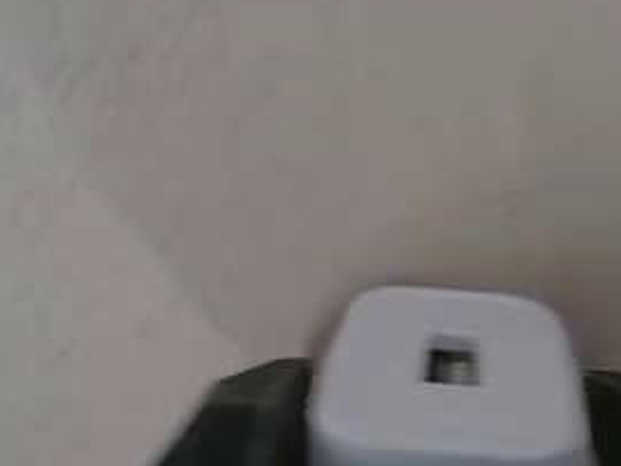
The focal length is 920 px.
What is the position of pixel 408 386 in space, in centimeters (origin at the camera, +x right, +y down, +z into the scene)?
(0.9, 1.4, 8.4)

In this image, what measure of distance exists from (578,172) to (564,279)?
0.49 inches

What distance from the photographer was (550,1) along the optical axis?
0.091m

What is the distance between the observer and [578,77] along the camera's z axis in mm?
93

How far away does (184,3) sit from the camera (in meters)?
0.097

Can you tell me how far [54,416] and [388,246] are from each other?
48mm

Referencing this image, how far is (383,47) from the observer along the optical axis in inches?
3.75

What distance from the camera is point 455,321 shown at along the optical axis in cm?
9.0

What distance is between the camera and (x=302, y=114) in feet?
0.325

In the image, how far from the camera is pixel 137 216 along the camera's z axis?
0.349ft

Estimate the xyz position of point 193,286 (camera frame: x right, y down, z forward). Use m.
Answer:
(-0.013, 0.006, 0.107)

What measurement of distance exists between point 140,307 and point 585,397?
52 mm

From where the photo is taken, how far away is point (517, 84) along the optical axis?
0.310ft

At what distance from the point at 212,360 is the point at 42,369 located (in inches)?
0.84

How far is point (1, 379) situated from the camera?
0.115 m

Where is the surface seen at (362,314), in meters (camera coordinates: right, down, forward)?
(0.005, 0.008, 0.090)

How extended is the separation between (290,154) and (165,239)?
1.8cm

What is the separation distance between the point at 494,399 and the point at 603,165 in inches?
1.17
